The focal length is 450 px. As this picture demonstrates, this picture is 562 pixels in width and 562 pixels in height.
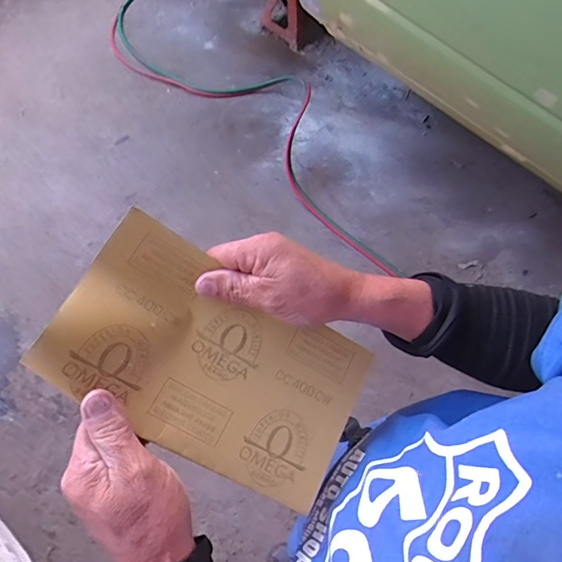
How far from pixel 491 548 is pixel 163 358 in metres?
0.24

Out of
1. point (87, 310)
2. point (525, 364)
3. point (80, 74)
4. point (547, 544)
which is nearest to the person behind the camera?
point (547, 544)

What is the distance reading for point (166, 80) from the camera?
6.630 feet

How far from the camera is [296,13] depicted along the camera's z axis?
6.643ft

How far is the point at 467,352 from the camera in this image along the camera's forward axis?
0.38 meters

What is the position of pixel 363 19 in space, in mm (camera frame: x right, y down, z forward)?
(230, -722, 1248)

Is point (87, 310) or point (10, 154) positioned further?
point (10, 154)

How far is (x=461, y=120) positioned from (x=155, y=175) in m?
1.11

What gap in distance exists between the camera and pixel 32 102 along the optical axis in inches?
76.42

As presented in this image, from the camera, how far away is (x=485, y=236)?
5.366 feet

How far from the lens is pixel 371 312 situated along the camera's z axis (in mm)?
354

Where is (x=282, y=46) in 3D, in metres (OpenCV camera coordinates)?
(0.009, -1.076, 2.091)

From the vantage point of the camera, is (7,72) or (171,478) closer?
(171,478)

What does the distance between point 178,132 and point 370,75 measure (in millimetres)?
875

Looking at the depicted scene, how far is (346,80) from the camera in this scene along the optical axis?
78.50 inches

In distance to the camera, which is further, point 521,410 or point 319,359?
point 319,359

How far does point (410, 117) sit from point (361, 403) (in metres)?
1.21

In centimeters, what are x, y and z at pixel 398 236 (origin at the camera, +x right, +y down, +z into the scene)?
(43.8, -16.5, 164.5)

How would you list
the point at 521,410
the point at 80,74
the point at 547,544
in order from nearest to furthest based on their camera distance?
the point at 547,544 → the point at 521,410 → the point at 80,74

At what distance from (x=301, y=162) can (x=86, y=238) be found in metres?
0.85

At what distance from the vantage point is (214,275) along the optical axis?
0.34m

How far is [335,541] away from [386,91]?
198.7 centimetres

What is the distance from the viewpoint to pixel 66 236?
167.8 centimetres
